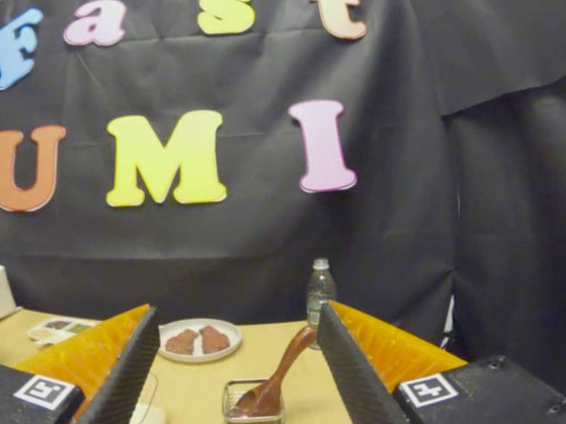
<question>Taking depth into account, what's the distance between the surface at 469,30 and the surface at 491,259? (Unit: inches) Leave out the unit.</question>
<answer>31.6</answer>
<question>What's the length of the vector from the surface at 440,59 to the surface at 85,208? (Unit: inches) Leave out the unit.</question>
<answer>50.8</answer>
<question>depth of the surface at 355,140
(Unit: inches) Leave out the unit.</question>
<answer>37.3</answer>
